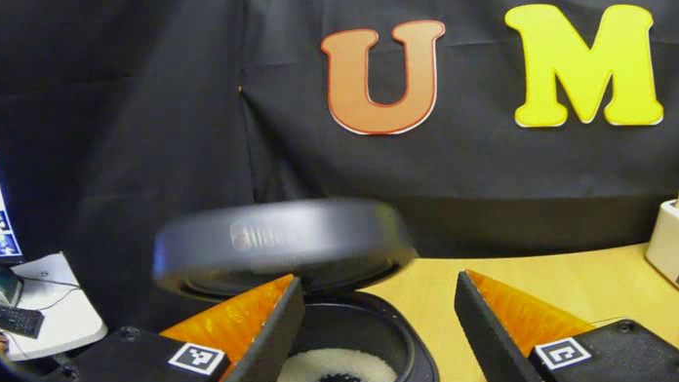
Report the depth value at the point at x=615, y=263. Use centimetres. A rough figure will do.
45 centimetres.
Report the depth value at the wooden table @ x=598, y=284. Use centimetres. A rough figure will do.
42 centimetres.
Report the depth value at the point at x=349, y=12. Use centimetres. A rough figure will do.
67 centimetres.
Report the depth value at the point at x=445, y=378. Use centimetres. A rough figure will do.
34 centimetres.
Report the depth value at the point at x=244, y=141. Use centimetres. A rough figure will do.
90 centimetres.
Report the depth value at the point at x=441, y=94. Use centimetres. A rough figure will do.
60 centimetres.
